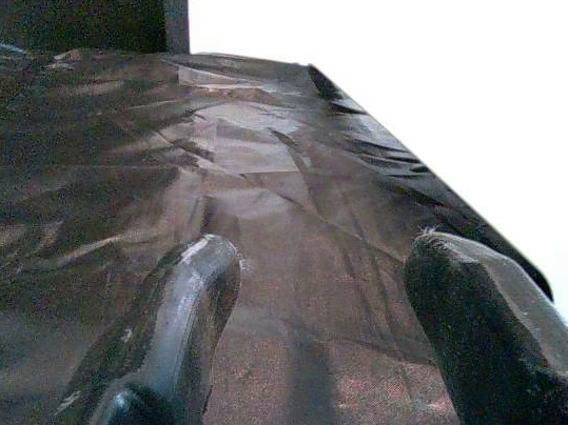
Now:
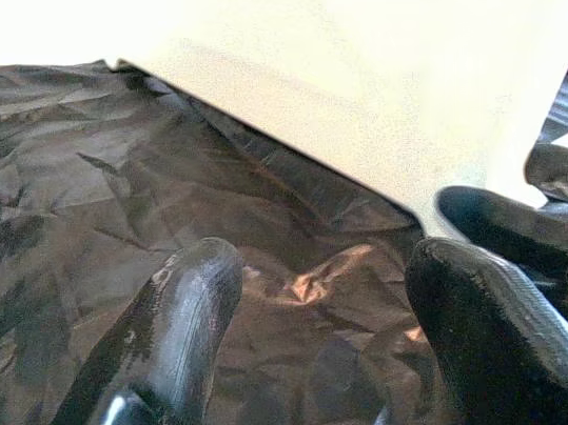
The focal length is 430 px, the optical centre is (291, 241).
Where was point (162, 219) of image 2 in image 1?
[343, 199]
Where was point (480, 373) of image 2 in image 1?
on the gripper
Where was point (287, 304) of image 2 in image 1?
hidden
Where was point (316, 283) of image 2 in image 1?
hidden
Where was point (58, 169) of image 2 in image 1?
[251, 139]
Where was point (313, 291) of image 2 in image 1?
hidden
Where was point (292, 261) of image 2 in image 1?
hidden
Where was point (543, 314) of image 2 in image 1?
on the gripper
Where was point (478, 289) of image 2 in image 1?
on the gripper
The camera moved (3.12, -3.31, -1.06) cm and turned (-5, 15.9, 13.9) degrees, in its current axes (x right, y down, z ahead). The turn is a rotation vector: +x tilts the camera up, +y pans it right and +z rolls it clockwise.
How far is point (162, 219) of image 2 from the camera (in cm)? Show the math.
Same point in image 1: (343, 199)
Lens distortion: small
Corrected for the turn = (343, 199) rotated by (5, -15.9, -13.9) degrees = (207, 163)
Parallax in y = 163 - 219 = -56 px
Pixels from centre = 163 - 241 = -78 px
Depth = (focal length · move down - pixels from centre · move ahead) / parallax = (430 · (-3.31) - (-78) · (-1.06)) / (-56) = (-1423.3 - 82.68) / (-56) = -1505.98 / (-56) = 26.9 cm
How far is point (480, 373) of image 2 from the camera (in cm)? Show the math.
Same point in image 1: it moves with the camera, so can't triangulate
Estimated depth ≈ 7.2 cm
